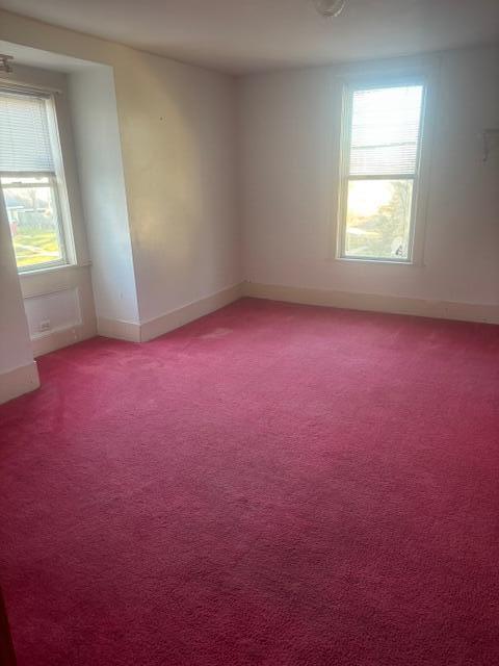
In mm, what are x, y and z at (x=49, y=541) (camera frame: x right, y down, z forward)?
(-873, 910, 2025)

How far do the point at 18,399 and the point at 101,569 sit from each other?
187 centimetres

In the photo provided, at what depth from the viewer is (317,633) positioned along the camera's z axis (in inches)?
63.0

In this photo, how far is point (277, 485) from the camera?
236 centimetres

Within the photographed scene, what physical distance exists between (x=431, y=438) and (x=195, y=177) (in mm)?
3458

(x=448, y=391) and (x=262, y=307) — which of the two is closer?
(x=448, y=391)

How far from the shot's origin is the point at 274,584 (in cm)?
179

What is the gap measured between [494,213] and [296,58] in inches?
93.2

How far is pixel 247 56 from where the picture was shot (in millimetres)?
4211

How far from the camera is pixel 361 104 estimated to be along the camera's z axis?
473 cm

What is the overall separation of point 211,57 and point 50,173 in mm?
1775

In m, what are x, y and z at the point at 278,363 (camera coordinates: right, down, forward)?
(0.24, 0.25, 3.85)

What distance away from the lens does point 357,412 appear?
120 inches

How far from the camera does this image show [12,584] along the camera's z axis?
1816 millimetres

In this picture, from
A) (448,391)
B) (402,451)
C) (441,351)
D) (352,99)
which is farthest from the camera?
(352,99)

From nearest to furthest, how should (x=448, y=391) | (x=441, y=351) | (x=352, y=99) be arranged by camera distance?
(x=448, y=391)
(x=441, y=351)
(x=352, y=99)

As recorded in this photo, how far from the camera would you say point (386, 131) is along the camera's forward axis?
468cm

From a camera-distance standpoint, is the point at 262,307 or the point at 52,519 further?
the point at 262,307

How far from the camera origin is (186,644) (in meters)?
1.57

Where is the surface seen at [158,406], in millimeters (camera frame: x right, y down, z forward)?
(-623, 502, 3180)

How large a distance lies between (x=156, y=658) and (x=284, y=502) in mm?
892

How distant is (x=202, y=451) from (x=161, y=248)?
2408mm

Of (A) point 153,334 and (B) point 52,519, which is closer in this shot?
(B) point 52,519
